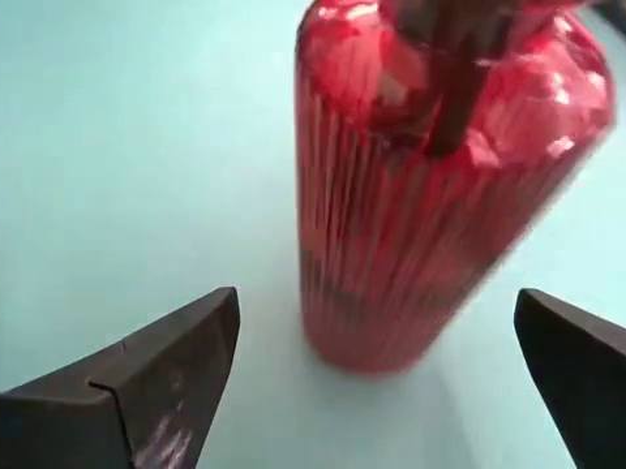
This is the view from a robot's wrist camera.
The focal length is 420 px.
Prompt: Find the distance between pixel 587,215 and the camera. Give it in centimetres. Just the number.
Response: 18.9

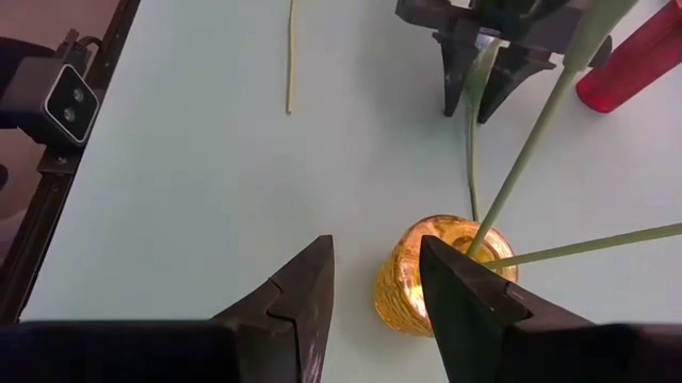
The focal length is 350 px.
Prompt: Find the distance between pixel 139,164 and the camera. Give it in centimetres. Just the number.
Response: 27.3

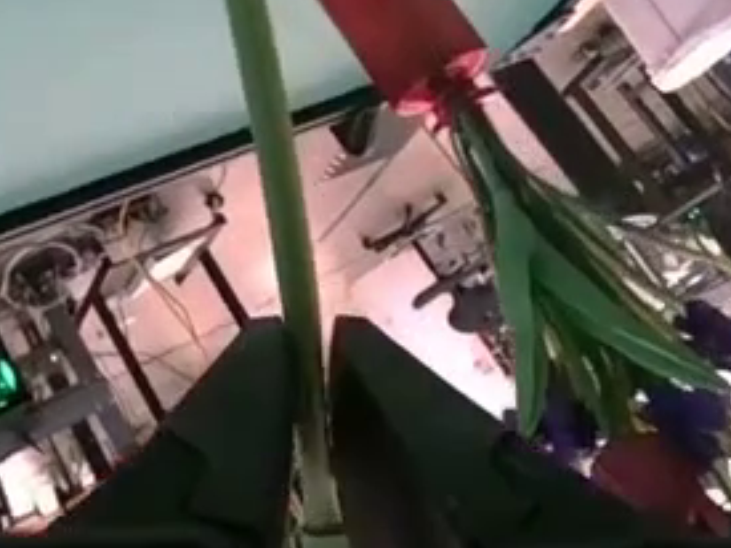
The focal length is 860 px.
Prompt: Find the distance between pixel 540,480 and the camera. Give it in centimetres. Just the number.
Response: 7.0

